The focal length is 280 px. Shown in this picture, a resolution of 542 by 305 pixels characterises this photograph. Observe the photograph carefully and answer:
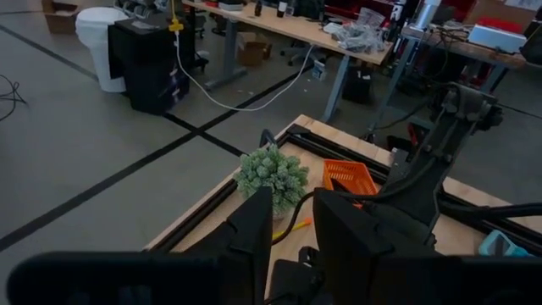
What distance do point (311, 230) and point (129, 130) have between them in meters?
1.89

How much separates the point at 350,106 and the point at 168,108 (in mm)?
1925

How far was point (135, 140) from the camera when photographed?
1.97 metres

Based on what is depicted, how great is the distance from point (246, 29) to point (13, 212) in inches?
133.35

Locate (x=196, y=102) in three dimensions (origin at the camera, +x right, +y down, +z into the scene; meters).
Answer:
(-0.711, -0.488, 2.568)

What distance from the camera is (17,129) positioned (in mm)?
1847

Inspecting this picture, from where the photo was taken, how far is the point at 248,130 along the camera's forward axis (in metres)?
2.37

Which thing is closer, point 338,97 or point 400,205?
point 400,205

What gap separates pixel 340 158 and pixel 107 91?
7.852ft

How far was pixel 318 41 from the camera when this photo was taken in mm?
2144

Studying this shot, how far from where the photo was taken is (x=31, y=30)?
3157 mm

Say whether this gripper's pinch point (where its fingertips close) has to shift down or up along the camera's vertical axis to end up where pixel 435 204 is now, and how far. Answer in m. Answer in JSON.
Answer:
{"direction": "down", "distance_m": 0.034}

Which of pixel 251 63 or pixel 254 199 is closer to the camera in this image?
pixel 254 199

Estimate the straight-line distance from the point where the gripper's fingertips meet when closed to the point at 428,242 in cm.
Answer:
23.2

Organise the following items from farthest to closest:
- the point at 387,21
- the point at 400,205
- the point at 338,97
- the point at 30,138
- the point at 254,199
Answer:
the point at 338,97, the point at 387,21, the point at 30,138, the point at 400,205, the point at 254,199

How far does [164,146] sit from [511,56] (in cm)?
234.4

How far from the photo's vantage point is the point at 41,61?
104.23 inches

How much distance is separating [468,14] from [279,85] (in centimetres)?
185.9

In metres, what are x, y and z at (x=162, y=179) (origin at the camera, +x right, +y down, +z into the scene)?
(-0.695, 0.151, 1.719)

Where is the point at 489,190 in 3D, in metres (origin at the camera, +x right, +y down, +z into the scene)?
(1.780, 0.288, 2.223)

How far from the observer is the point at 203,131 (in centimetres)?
221.8

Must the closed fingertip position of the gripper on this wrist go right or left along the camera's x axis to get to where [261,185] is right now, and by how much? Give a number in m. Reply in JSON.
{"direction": "left", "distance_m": 0.031}

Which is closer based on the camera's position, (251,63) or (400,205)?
(400,205)

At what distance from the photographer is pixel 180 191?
1670 millimetres

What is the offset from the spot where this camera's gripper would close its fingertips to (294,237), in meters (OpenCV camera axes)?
(0.034, 0.150, 0.453)

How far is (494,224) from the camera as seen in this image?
0.67m

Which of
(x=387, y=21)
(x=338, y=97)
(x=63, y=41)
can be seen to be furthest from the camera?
(x=63, y=41)
